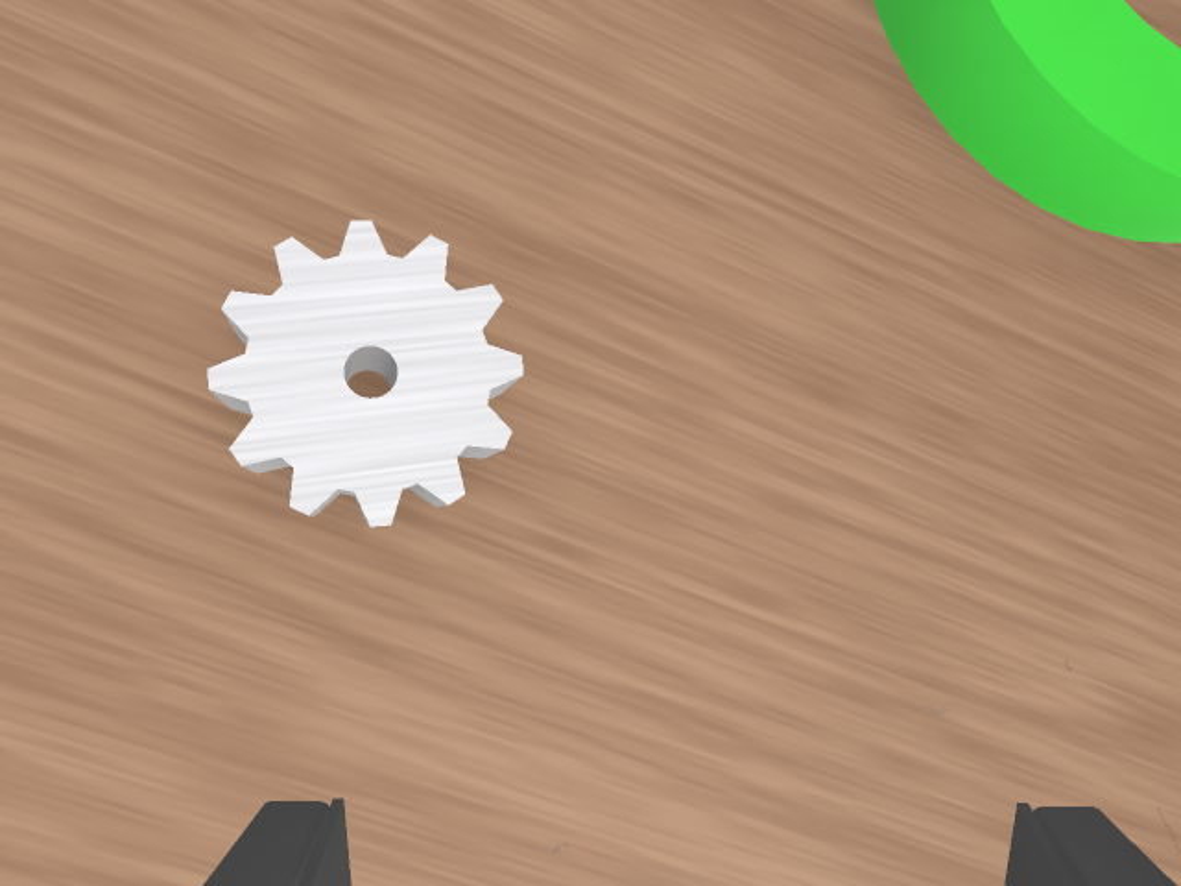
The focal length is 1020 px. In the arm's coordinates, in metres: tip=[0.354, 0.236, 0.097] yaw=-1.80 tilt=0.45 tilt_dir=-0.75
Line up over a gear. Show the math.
Gear: at (379, 336)
Going straight down, the gripper lands at: (561, 743)
Error right in the image: about -0.027 m
Error up in the image: about 0.056 m
Image right, in the arm's axes = (cos(yaw), sin(yaw)) = (cos(-1.80), sin(-1.80)) = (-0.227, -0.974)
Image up, in the arm's axes = (-sin(yaw), cos(yaw)) = (0.974, -0.227)
Move = error right * image right + error up * image up = -0.027 * (-0.227, -0.974) + 0.056 * (0.974, -0.227) = (0.061, 0.014) m
Goal = tip + move = (0.354, 0.236) + (0.061, 0.014) = (0.415, 0.250) m
Length of the move = sqrt(0.061^2 + 0.014^2) = 0.063 m
Lined up before moving (within 0.02 m)? 0.063 >= 0.02, so no
